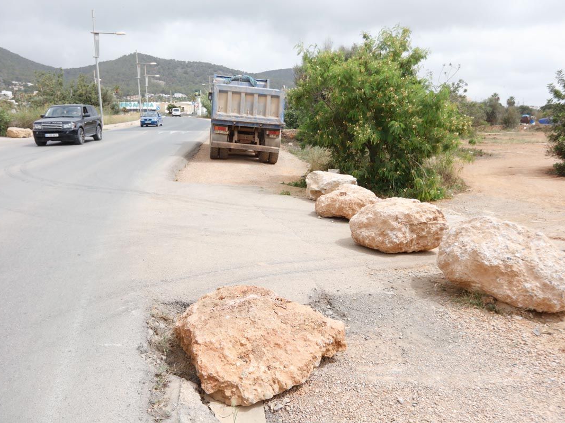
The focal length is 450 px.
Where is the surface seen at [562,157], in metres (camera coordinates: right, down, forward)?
(9.86, -1.91, 15.68)

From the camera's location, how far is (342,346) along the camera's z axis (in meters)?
3.49

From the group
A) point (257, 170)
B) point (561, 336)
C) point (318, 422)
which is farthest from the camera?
point (257, 170)

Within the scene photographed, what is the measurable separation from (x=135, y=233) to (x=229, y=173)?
7692 mm

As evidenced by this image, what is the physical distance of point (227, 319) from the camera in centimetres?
333

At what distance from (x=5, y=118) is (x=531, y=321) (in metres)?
29.1

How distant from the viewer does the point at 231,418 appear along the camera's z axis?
2.78m

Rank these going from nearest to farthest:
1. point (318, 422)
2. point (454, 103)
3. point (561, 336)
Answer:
point (318, 422) → point (561, 336) → point (454, 103)

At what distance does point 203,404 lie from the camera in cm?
285

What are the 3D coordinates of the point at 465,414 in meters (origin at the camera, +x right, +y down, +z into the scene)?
(1.14, 1.26, 2.78)

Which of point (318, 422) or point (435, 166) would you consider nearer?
point (318, 422)

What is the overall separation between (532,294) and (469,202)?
286 inches

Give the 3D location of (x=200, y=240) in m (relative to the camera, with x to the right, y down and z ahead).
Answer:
(-1.12, 0.40, 6.27)

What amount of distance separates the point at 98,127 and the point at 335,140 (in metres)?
16.2

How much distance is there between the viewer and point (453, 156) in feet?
42.5

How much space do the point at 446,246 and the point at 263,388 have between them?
2676 millimetres

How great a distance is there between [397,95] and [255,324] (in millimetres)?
8191

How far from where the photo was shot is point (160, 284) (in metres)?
4.60

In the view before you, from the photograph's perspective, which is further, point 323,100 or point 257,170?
point 257,170

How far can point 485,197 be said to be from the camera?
11547 mm

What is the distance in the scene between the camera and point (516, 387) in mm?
3064

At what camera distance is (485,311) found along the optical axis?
4249mm
